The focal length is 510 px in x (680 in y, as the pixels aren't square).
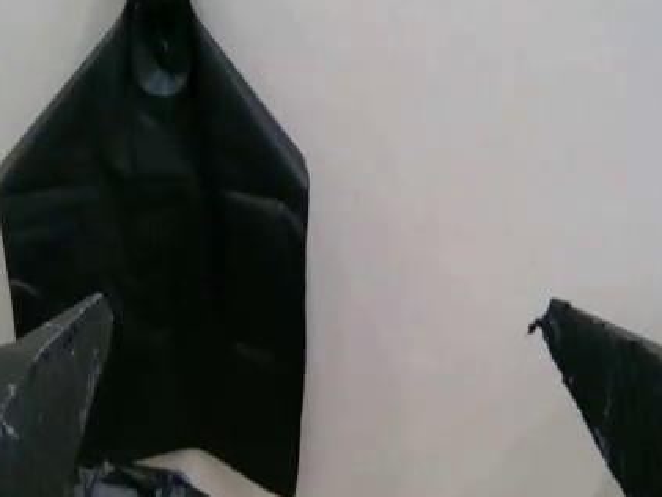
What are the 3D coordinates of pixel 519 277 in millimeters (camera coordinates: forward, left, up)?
(561, -196, -24)

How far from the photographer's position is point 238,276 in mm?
487

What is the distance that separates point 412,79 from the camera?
0.508m

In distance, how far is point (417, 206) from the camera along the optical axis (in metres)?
0.533

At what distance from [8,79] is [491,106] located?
0.464 meters

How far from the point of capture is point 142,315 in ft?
1.630

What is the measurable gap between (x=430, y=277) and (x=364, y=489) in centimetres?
20.4

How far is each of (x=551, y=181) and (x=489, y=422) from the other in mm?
207

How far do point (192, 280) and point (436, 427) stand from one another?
30.0 centimetres

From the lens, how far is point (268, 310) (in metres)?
0.482

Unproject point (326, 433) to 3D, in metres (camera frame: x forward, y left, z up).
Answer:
(0.574, 0.006, -0.158)

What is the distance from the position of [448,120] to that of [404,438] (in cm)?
26.5

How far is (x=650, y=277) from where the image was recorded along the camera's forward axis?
577mm

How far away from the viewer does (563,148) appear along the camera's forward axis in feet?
1.767

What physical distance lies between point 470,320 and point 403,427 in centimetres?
11.7

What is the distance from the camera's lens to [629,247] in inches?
22.37

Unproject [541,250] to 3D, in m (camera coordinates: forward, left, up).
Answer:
(0.558, -0.216, -0.003)

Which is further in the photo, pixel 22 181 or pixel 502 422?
pixel 502 422

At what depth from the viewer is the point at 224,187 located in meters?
0.468
